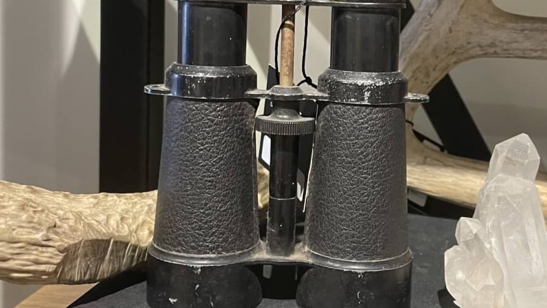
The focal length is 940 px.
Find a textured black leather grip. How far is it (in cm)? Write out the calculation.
Position in the image: (207, 179)
Edge pixels: (203, 254), (211, 101)
Apparent size = √((211 − 203)² + (254 − 101)²) = 153 px
Real size ≈ 7.2 cm
Depth = focal length × real size ÷ apparent size = 940 × 7.2 ÷ 153 = 44.2 cm
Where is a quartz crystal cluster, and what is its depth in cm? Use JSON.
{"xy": [508, 254], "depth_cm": 44.0}
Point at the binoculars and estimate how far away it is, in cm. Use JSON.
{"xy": [226, 158], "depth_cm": 44.3}
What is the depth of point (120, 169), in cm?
64.2
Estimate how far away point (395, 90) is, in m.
0.444
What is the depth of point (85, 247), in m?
0.444
